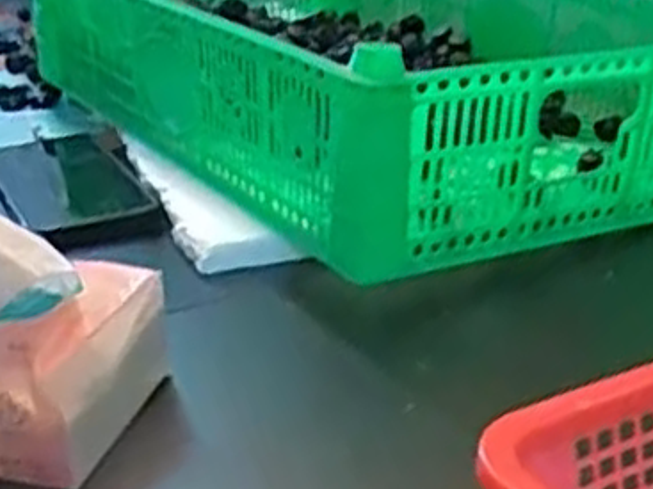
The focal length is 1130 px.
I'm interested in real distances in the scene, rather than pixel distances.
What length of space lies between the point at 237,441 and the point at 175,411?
4.2cm

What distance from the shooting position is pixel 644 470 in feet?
1.151

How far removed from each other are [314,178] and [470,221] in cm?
8.3

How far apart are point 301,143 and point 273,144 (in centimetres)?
3.3

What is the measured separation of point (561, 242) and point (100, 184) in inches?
14.08

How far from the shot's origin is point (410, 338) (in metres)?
0.532

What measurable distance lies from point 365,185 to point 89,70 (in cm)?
33.8

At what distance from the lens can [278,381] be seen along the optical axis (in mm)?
487

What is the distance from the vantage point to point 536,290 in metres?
0.585

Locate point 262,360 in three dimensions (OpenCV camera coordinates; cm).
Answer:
(-2.9, 5.2, 50.1)

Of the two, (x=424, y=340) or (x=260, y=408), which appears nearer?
(x=260, y=408)

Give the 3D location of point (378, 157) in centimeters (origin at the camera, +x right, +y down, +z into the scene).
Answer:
(2.4, -4.1, 53.8)

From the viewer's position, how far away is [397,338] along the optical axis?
53.4cm

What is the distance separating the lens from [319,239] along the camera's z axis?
58.4cm

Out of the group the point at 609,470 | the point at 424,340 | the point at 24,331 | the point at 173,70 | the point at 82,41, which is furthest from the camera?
the point at 82,41

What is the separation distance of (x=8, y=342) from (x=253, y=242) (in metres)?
0.197

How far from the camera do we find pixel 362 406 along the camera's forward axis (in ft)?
1.560

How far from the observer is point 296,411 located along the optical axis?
46.3 cm

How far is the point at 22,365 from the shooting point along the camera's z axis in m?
0.414

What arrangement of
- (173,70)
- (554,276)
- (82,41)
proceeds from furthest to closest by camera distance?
(82,41) > (173,70) > (554,276)

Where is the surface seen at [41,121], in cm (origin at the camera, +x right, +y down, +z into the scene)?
(-22.1, -9.5, 88.4)

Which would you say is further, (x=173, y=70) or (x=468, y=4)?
(x=468, y=4)
